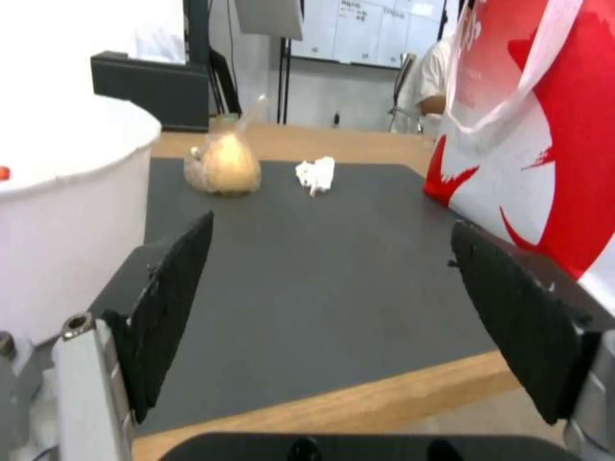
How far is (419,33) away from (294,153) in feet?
10.93

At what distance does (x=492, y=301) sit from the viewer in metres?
0.10

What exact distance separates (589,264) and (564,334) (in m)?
0.32

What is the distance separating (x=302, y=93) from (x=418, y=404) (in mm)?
3233

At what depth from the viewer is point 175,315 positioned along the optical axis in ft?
0.32

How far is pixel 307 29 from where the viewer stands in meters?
2.82

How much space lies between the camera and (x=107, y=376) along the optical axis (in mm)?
67

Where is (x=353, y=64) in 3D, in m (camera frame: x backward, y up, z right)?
(-3.136, 1.275, 0.470)

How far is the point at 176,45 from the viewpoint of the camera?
589mm

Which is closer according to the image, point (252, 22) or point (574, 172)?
point (574, 172)

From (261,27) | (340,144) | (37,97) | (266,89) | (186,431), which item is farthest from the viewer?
(266,89)

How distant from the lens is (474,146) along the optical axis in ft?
1.33

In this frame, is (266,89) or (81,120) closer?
(81,120)

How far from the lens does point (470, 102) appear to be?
39.0 centimetres

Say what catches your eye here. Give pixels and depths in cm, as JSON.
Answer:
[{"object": "bowl", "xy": [57, 212], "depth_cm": 17.7}, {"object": "small bag", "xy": [222, 168], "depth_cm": 40.3}]

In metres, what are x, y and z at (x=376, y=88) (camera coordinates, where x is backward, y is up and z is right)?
(-3.538, 1.230, 0.793)

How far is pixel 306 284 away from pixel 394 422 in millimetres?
120

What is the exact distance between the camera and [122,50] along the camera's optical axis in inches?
25.39
